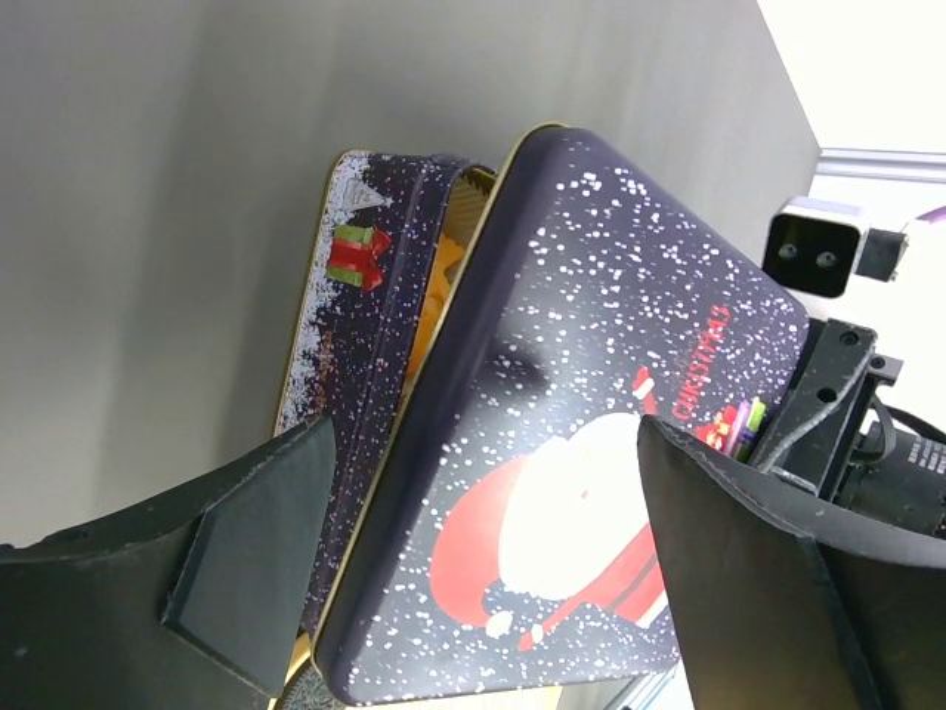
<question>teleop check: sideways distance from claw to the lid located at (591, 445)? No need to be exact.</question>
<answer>0.03 m right, roughly.</answer>
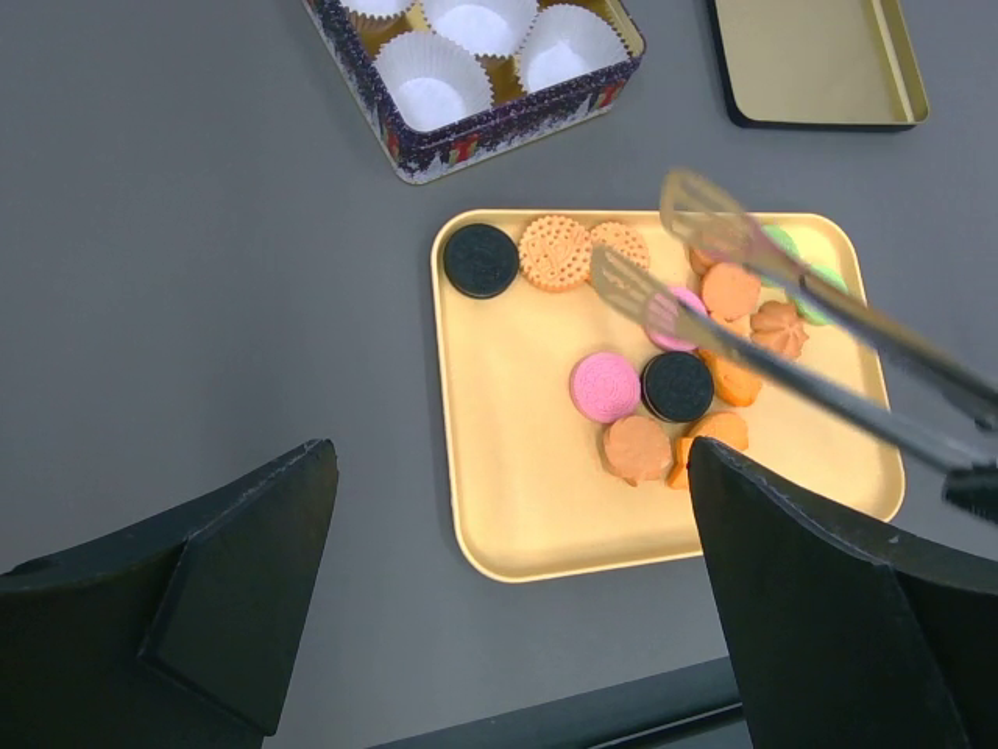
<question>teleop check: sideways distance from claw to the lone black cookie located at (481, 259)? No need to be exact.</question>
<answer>0.02 m left, roughly.</answer>
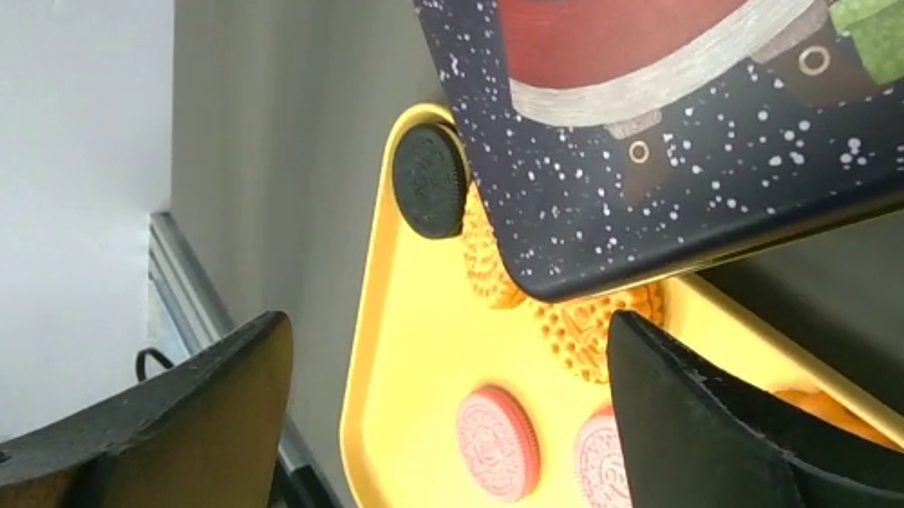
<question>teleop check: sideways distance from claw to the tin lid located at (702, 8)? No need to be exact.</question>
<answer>0.04 m right, roughly.</answer>
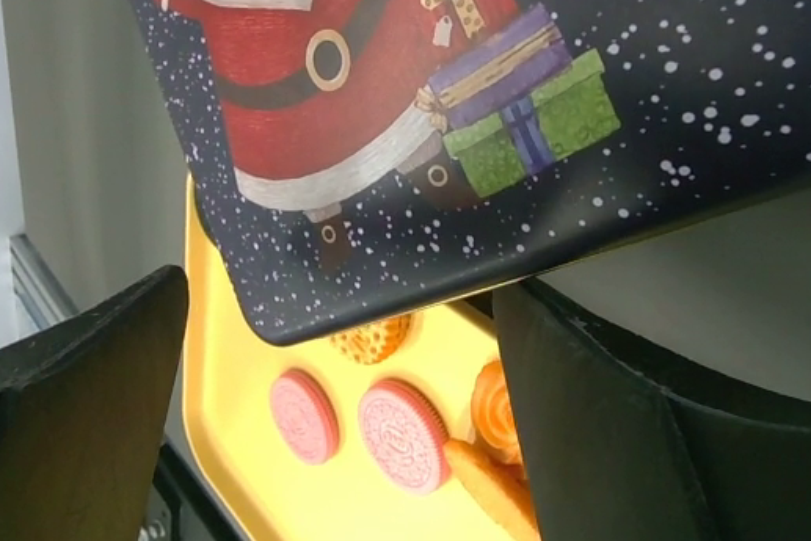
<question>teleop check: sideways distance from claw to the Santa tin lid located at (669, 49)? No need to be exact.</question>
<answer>0.05 m right, roughly.</answer>
